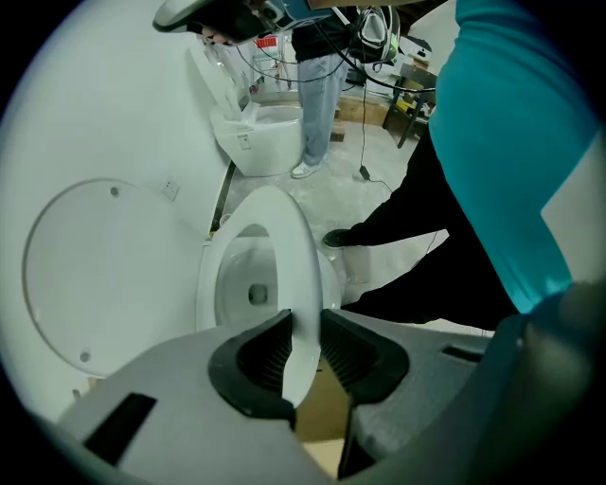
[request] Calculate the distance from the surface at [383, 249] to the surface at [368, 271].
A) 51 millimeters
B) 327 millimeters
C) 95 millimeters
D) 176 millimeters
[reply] D
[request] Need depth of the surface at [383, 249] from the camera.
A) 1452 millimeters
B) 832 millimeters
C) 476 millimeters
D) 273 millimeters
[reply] B
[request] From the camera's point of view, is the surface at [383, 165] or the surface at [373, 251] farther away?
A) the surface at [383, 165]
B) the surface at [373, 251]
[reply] A
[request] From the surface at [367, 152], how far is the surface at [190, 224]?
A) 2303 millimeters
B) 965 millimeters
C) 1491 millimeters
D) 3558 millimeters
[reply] C
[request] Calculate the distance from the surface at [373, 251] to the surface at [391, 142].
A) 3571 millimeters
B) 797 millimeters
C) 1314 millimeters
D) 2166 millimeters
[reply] C
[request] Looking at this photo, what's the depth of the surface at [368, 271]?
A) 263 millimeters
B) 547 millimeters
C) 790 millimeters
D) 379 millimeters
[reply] C
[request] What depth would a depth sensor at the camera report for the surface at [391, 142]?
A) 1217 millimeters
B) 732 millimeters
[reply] A
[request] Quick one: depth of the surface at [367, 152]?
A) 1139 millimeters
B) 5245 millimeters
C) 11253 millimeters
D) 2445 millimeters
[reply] A
